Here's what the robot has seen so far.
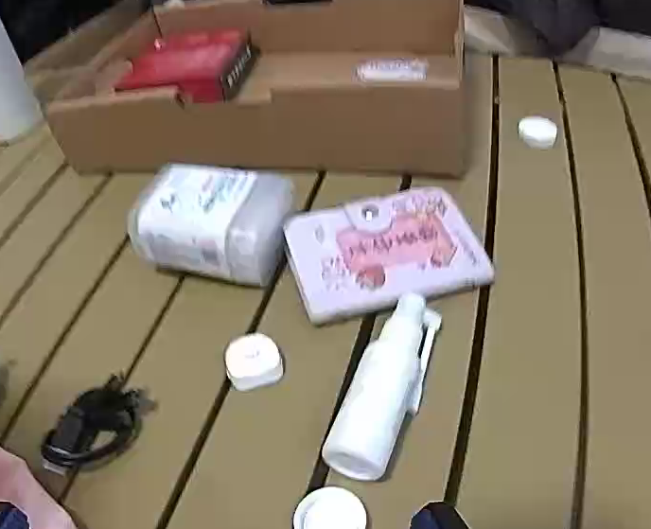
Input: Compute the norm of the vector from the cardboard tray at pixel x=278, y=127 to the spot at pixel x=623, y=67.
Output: I'd say 367mm.
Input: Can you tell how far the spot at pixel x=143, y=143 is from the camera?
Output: I'd estimate 412mm.
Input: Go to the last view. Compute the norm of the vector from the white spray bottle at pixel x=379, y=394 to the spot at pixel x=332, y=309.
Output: Roughly 63mm in a straight line.
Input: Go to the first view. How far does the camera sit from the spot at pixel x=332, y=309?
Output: Looks like 294mm.
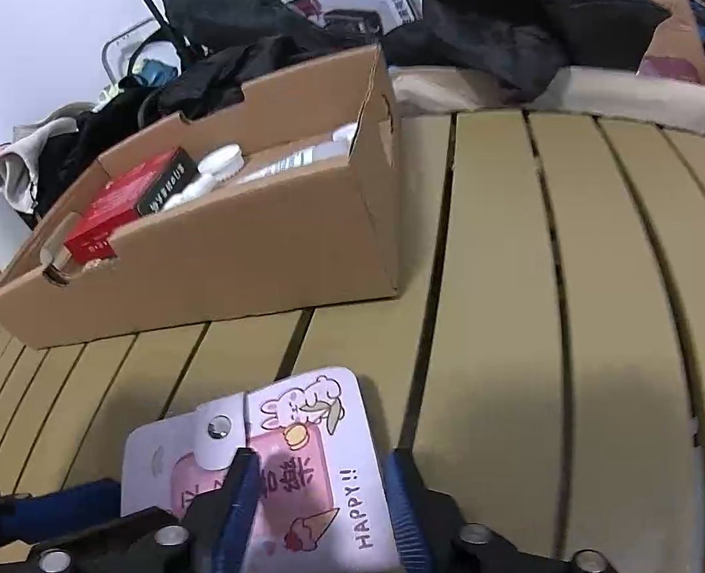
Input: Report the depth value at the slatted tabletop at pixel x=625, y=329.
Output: About 138mm.
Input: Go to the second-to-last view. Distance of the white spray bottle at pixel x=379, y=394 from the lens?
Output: The depth is 243mm.
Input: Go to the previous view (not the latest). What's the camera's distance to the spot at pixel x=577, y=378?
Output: The camera is 269mm from the spot at pixel x=577, y=378.
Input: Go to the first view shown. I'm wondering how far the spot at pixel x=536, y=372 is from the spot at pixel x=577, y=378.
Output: Estimated: 22mm.
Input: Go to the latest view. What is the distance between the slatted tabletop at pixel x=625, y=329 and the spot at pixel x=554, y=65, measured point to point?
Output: They're about 246mm apart.
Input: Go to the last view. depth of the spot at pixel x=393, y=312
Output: I'd say 178mm.
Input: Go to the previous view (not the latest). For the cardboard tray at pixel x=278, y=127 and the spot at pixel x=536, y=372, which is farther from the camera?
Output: The cardboard tray at pixel x=278, y=127 is farther.
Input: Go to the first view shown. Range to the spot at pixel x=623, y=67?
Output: Looks like 504mm.
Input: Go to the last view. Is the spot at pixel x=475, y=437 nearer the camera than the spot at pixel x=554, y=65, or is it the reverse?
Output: The spot at pixel x=475, y=437, it seems.
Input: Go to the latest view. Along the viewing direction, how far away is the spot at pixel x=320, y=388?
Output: Its depth is about 138mm.
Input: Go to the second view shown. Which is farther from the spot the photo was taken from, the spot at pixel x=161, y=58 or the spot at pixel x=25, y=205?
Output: That's the spot at pixel x=161, y=58.
